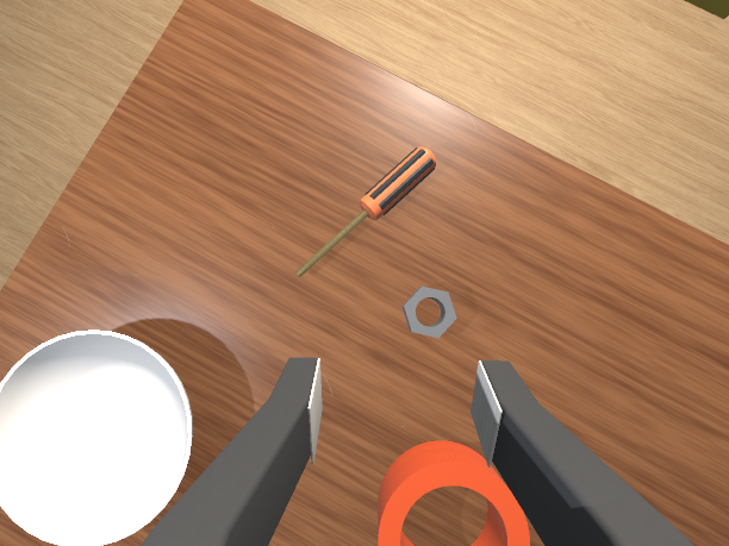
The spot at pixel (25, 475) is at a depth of 29.9 centimeters.
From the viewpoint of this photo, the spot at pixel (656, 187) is 109.5 centimeters away.
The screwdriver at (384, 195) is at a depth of 32.2 centimeters.
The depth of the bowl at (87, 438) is 32.5 centimeters.
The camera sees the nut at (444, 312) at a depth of 31.5 centimeters.
